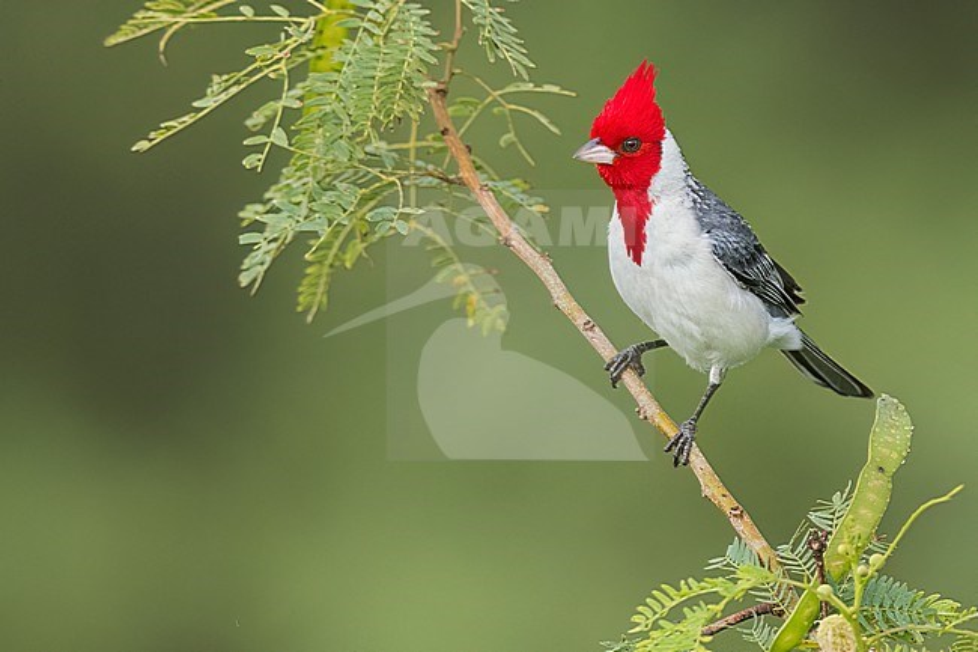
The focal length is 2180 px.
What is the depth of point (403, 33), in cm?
92.0
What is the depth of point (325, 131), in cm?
91.2
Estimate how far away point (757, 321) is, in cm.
114.8
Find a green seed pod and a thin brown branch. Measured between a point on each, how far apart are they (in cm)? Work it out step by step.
Green seed pod: at (871, 484), depth: about 75.5 cm
Thin brown branch: at (590, 327), depth: about 94.2 cm
Offset in the image plane: about 10.4 cm
Depth offset = 94.2 - 75.5 = 18.7 cm
Total distance = sqrt(offset in the image plane^2 + depth offset^2) = sqrt(10.4^2 + 18.7^2) = 21.4 cm
